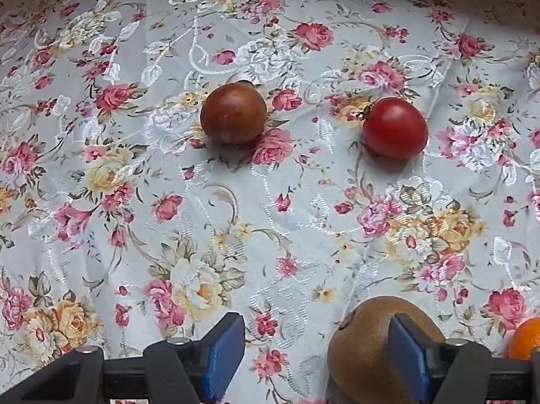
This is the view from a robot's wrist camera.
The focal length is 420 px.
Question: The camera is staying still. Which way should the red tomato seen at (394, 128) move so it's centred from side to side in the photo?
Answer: left

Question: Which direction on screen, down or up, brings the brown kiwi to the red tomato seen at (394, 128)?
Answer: up

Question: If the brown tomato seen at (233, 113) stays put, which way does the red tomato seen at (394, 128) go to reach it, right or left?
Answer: left

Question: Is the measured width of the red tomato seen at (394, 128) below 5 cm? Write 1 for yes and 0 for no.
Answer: 1

